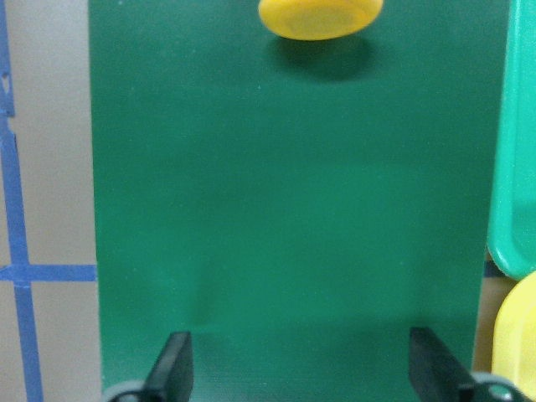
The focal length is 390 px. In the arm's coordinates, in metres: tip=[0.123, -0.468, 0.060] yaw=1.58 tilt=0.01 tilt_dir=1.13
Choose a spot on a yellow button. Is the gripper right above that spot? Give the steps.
Yellow button: pixel (302, 20)
Going straight down, the gripper lands at: (299, 344)
Gap right in the image ≈ 0.000 m
Gap up in the image ≈ 0.119 m
Image right, in the arm's axes = (cos(yaw), sin(yaw)) = (cos(1.58), sin(1.58)) = (-0.009, 1.000)
Image up, in the arm's axes = (-sin(yaw), cos(yaw)) = (-1.000, -0.009)
Move = gap right · image right + gap up · image up = 0.000 · (-0.009, 1.000) + 0.119 · (-1.000, -0.009) = (-0.119, -0.001) m
Goal = tip + move = (0.123, -0.468) + (-0.119, -0.001) = (0.004, -0.469) m
Distance to move = √((-0.119)² + (-0.001)²) = 0.119 m
Lined up (within 0.02 m)? 0.119 ≥ 0.02, so no
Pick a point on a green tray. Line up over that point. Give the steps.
Green tray: pixel (512, 219)
Going straight down, the gripper lands at: (299, 344)
Gap right in the image ≈ 0.124 m
Gap up in the image ≈ 0.041 m
Image right, in the arm's axes = (cos(yaw), sin(yaw)) = (cos(1.58), sin(1.58)) = (-0.009, 1.000)
Image up, in the arm's axes = (-sin(yaw), cos(yaw)) = (-1.000, -0.009)
Move = gap right · image right + gap up · image up = 0.124 · (-0.009, 1.000) + 0.041 · (-1.000, -0.009) = (-0.042, 0.124) m
Goal = tip + move = (0.123, -0.468) + (-0.042, 0.124) = (0.081, -0.344) m
Distance to move = √((-0.042)² + 0.124²) = 0.131 m
Lined up already (within 0.02 m)? 0.131 ≥ 0.02, so no
